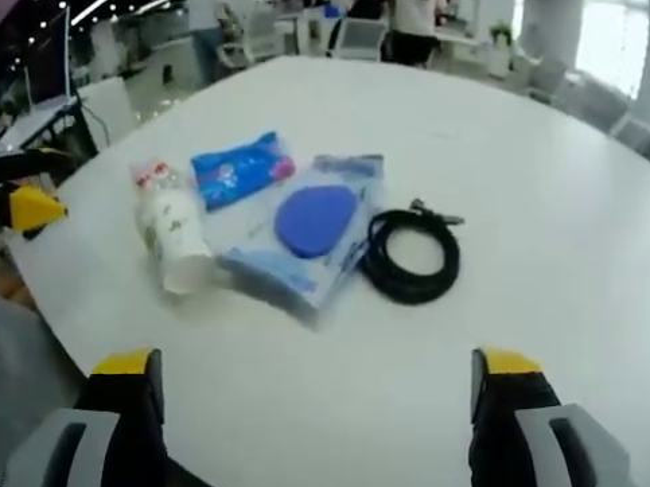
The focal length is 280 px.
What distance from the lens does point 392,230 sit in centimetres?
28.1

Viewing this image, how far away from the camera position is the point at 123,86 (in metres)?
1.396

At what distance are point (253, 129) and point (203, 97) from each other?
0.334 meters

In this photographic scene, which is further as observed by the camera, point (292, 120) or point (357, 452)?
point (292, 120)

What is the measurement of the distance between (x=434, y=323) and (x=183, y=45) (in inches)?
200.09

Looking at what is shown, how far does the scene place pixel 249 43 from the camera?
2303 millimetres

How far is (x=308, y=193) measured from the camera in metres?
0.321

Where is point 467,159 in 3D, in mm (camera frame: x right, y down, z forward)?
(229, -131, 402)

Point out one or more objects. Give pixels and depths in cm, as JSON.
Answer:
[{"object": "cup", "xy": [176, 241], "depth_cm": 21.5}]

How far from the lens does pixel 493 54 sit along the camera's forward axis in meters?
1.964

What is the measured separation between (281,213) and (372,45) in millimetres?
2438

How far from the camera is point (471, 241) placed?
0.284 metres

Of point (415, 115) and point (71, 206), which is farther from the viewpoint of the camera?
point (415, 115)

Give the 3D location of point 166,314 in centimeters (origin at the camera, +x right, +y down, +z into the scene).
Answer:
(-14.3, 6.6, 22.6)

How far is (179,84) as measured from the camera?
12.020ft

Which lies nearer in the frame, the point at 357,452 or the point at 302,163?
the point at 357,452

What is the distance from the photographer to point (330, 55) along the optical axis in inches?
81.33

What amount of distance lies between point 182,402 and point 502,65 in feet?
10.620
